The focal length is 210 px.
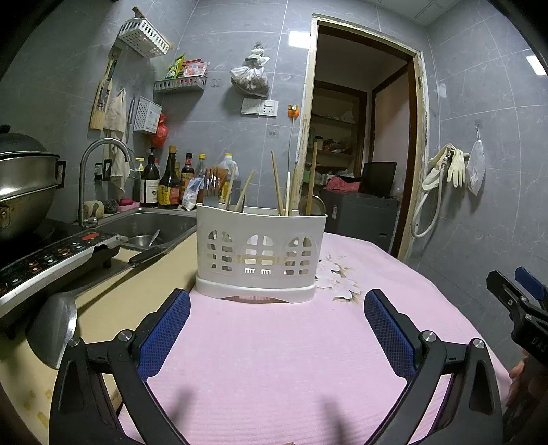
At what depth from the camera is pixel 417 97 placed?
2.904ft

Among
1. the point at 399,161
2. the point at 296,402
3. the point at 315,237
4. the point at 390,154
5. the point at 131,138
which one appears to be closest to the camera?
the point at 296,402

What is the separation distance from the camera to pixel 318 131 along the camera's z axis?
215.1 cm

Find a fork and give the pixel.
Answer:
(211, 192)

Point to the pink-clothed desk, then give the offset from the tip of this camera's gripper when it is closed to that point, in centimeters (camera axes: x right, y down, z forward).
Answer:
[291,359], offset (1.7, 9.8, 5.6)

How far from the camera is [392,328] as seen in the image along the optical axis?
0.07m

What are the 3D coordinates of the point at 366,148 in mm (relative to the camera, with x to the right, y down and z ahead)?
(996, -896, 2016)

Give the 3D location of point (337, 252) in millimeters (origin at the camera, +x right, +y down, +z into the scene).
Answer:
(163, 58, 534)

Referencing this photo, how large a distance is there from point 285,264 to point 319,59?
97.95 inches

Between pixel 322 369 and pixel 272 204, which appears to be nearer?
pixel 322 369

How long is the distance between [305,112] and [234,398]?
1.07 m

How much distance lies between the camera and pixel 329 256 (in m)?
0.50

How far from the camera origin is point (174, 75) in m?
0.73

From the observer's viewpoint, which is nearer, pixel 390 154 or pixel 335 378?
pixel 335 378

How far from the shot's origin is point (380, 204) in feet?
4.55

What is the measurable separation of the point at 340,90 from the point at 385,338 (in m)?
2.56

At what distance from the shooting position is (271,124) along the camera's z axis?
911 mm

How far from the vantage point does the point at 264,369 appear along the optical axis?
0.17 meters

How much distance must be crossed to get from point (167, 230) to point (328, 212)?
119.0 centimetres
